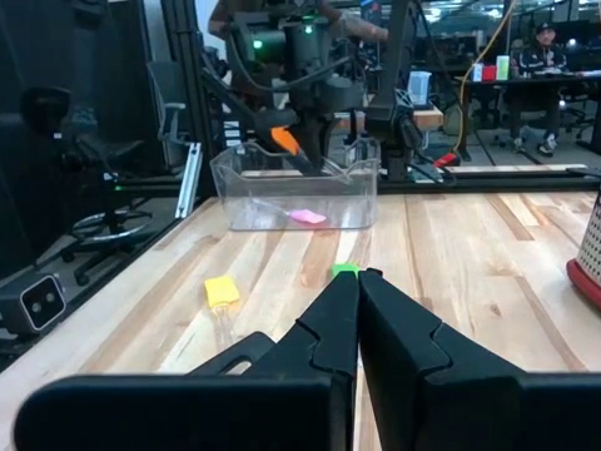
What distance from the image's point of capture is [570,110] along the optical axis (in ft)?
14.330

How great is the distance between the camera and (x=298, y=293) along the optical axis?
458 mm

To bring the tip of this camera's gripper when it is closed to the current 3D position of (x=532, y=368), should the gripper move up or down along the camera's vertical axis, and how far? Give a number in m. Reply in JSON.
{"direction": "down", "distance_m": 0.099}

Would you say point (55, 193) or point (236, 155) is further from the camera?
point (55, 193)

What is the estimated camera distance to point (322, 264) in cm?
51.6

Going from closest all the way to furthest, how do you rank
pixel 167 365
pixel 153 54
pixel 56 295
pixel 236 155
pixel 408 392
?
pixel 408 392 < pixel 167 365 < pixel 56 295 < pixel 236 155 < pixel 153 54

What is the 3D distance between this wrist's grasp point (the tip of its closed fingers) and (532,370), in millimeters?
290

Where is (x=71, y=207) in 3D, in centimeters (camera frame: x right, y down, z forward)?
(-158.5, -12.7, 293.7)

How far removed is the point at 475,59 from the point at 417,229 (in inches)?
157.00

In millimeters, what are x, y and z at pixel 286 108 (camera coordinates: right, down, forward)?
(-18, -156, 547)

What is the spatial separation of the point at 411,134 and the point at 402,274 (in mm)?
334

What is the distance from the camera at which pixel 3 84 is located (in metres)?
2.415

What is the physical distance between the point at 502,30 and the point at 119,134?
3604 mm

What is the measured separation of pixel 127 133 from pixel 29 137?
0.858m

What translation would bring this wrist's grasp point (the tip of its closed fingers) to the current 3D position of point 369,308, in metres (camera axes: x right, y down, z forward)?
(-0.003, -0.001, -0.023)

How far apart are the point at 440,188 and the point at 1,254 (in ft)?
8.766

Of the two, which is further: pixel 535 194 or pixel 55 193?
pixel 55 193

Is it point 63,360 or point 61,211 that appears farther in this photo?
point 61,211

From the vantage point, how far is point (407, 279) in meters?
0.467

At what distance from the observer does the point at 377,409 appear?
0.278 ft

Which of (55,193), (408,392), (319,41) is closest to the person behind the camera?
(408,392)

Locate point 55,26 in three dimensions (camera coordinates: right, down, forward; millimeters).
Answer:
(-1565, -1274, 2702)

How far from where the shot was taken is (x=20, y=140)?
254.1 cm

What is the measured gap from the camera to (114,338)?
16.23 inches

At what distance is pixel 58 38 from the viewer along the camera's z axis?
2725 mm

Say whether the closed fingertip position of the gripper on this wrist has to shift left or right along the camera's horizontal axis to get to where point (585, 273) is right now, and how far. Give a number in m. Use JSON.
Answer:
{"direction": "right", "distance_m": 0.273}

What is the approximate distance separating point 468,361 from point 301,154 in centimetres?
60.4
